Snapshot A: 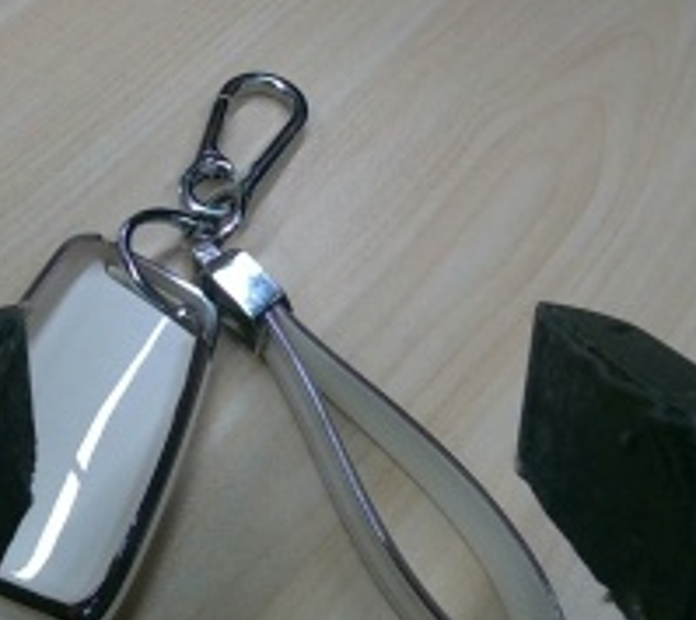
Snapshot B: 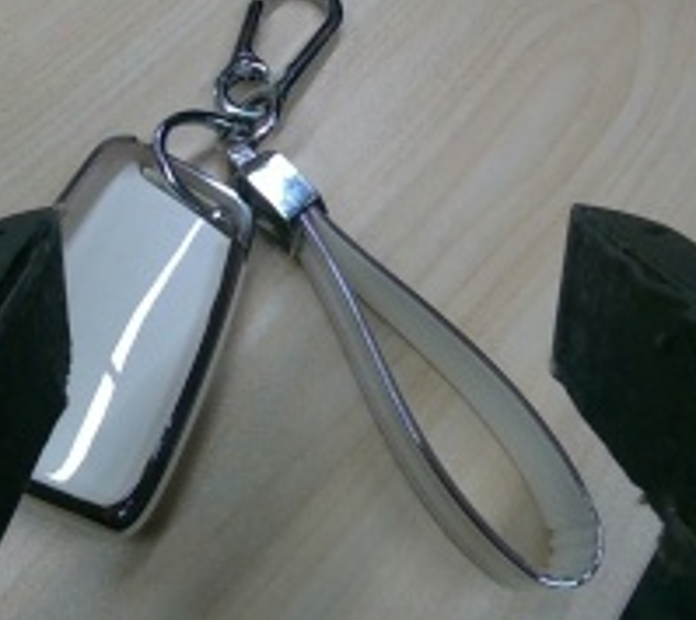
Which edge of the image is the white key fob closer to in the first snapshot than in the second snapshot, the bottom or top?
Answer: bottom
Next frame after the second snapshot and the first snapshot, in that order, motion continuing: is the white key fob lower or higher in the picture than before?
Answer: lower
